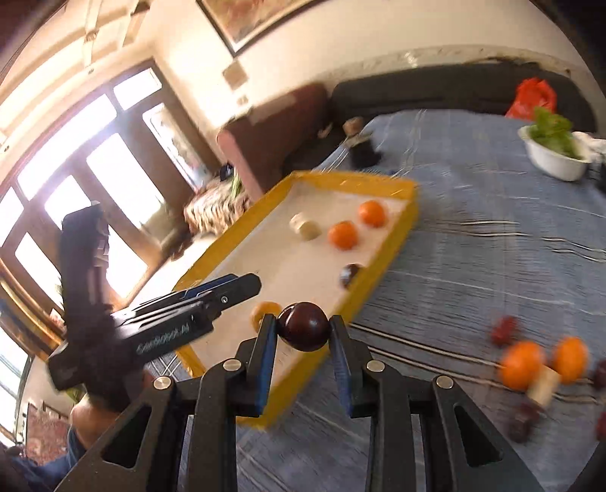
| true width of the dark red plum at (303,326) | 1.1in |
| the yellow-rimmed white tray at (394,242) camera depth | 8.8in |
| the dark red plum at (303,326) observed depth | 4.3in |
